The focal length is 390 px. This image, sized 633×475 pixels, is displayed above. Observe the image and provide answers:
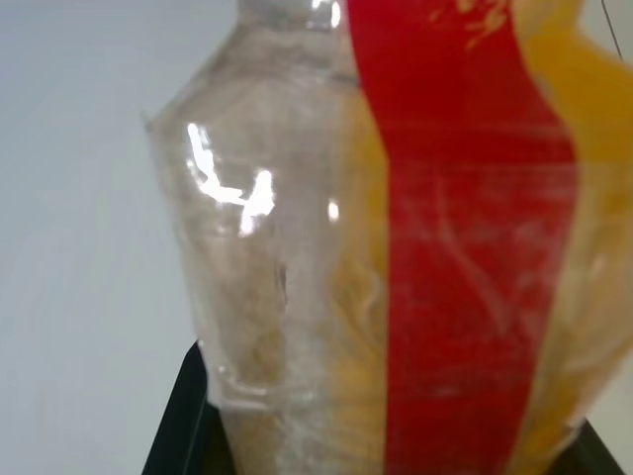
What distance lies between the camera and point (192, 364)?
0.07 metres

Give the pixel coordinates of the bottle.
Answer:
(396, 248)
